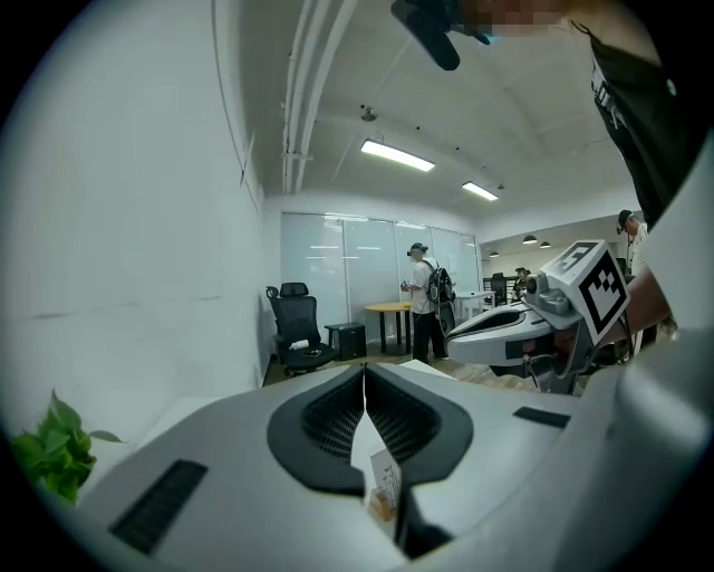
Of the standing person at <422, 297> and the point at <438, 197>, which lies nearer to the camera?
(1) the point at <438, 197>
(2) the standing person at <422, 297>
2

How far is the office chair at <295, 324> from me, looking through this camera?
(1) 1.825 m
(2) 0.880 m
1

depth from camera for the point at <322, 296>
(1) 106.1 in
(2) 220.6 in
1

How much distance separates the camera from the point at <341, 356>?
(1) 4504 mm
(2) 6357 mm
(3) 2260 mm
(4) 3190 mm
3

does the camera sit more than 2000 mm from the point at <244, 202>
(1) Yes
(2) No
2

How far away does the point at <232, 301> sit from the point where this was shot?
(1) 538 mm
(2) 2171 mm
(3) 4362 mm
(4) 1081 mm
4

